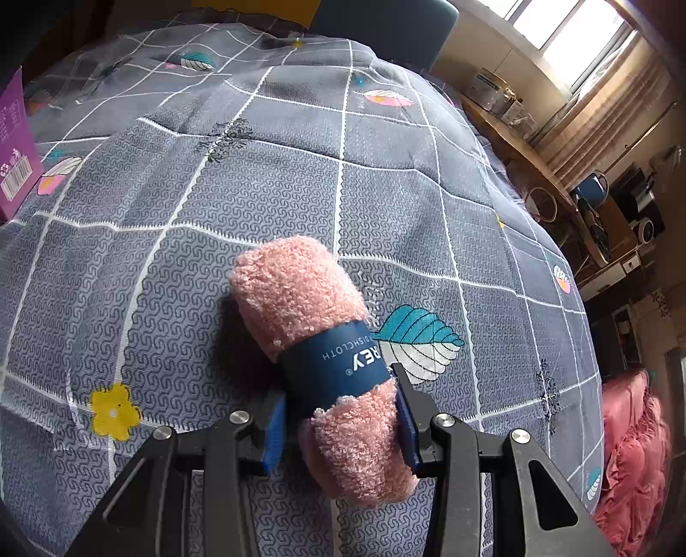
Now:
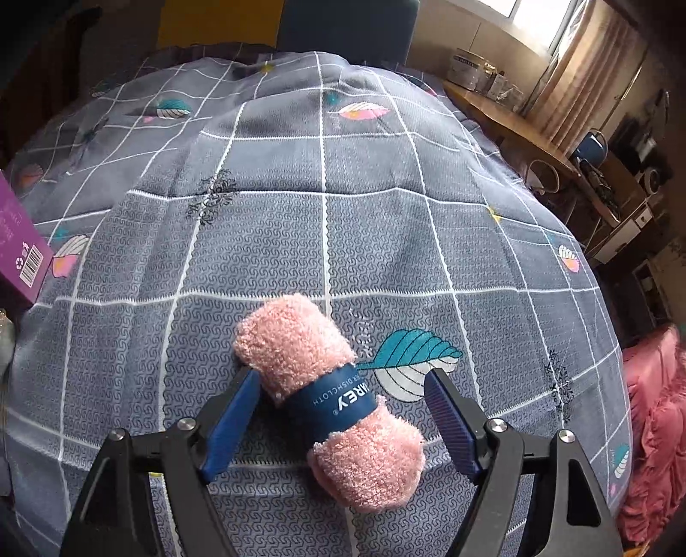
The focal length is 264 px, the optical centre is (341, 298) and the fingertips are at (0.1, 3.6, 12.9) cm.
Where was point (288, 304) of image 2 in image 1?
[304, 242]
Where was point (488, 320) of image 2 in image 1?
[489, 315]
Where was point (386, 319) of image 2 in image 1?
[396, 290]
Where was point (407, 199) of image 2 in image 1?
[424, 182]
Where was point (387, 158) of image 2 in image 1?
[408, 143]
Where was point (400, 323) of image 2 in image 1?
[407, 298]
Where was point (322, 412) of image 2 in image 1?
[332, 371]
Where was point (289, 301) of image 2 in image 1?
[305, 240]
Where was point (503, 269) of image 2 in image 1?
[505, 271]
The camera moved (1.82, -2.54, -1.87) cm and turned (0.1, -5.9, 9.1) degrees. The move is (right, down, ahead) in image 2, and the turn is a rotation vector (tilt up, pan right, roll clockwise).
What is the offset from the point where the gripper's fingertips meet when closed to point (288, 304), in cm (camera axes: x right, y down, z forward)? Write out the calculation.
Match in image 1: (304, 242)
Lens distortion: small
Corrected for the turn = (304, 242) rotated by (-0.1, 5.9, -9.1) degrees = (323, 247)
Shift in y = 247 − 304 = -57 px
Pixels from centre = 247 − 298 = -51 px
Depth = (focal length × move down − pixels from centre × move ahead) / shift = (264 × (-2.54) − (-51) × (-1.87)) / (-57) = (-670.56 − 95.37) / (-57) = -765.93 / (-57) = 13.4 cm
Right of the camera = (x − centre x) × depth / focal length = (288 − 341) × 13.4 / 264 = -2.7 cm
Down from the camera = (y − centre y) × depth / focal length = (304 − 298) × 13.4 / 264 = 0.3 cm
Offset = (right, down, depth) − fingertips = (-2.7, 0.3, 13.4) − (0.1, 3.6, 12.9) = (-2.8, -3.3, 0.5) cm
Between the fingers? no
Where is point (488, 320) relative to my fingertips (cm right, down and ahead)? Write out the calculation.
Match in image 1: (489, 315)
Lens distortion: large, but it has little effect on this depth
Corrected for the turn = (489, 315) rotated by (-0.1, 5.9, -9.1) degrees = (528, 289)
Shift in x = 528 − 488 = 40 px
Pixels from centre = 528 − 341 = 187 px
Depth = (focal length × move right − pixels from centre × move ahead) / shift = (264 × 1.82 − 187 × (-1.87)) / 40 = (480.48 − (-349.69)) / 40 = 830.17 / 40 = 20.8 cm
Right of the camera ≈ 13.1 cm
Down from the camera ≈ 1.9 cm
Offset = (right, down, depth) − fingertips = (13.1, 1.9, 20.8) − (0.1, 3.6, 12.9) = (13.0, -1.7, 7.9) cm
Between the fingers? no
